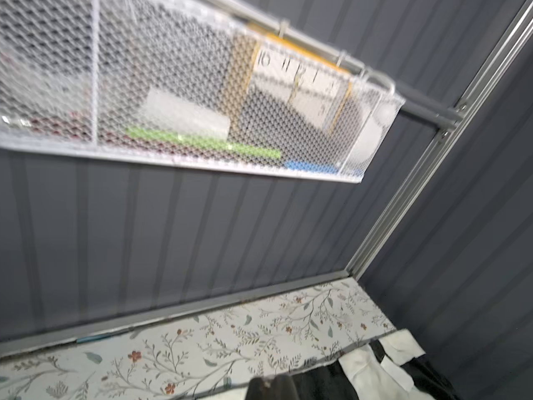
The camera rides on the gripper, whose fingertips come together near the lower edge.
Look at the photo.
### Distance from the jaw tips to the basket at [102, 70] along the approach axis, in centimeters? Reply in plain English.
In the gripper's forward direction, the gap from the tips to the basket at [102, 70] measures 15.6 cm.

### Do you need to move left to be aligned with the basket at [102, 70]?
yes

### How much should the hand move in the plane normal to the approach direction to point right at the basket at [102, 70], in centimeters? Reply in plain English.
The in-plane displacement from the gripper axis to the basket at [102, 70] amounts to 11.2 cm left and 9.4 cm up.

